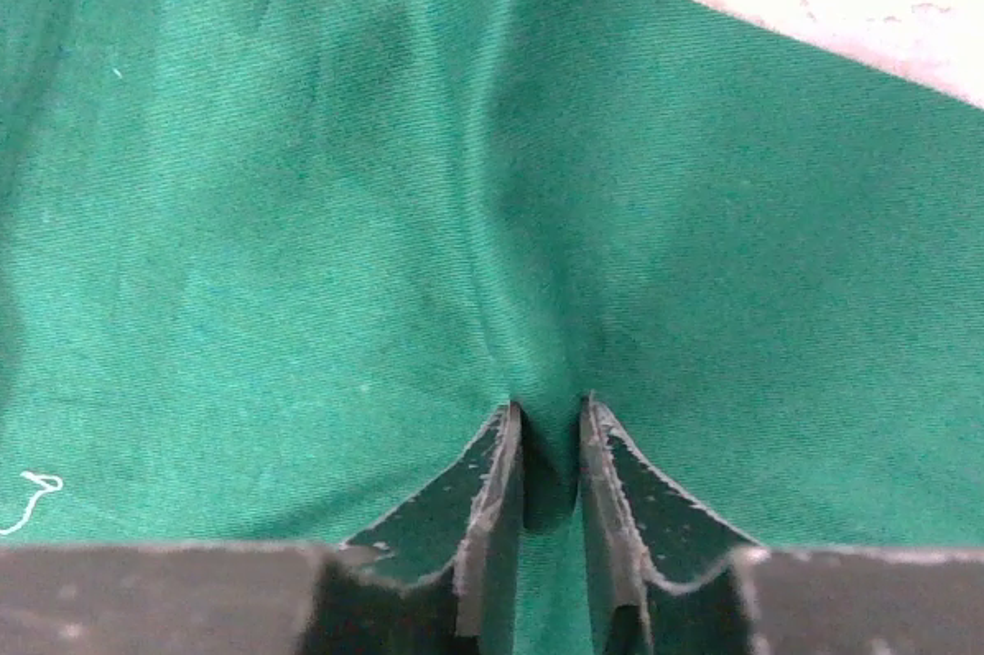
- jaw tips to the cloth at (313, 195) forward along the tool axis: 3.1 cm.
- lateral correction for the cloth: Left.
